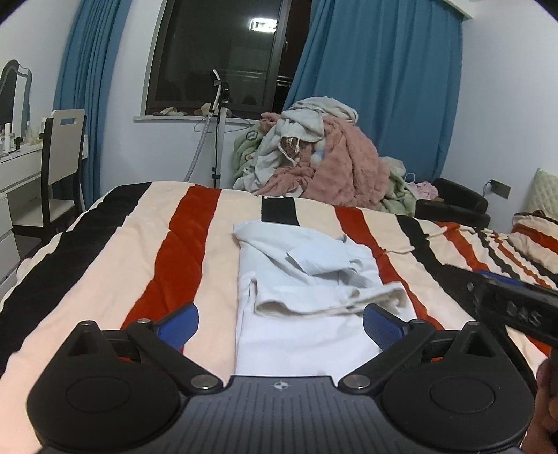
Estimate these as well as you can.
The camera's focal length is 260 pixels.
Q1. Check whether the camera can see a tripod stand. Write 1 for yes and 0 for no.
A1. 1

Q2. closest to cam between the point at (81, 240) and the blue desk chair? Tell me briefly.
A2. I can't tell, because I don't see any blue desk chair.

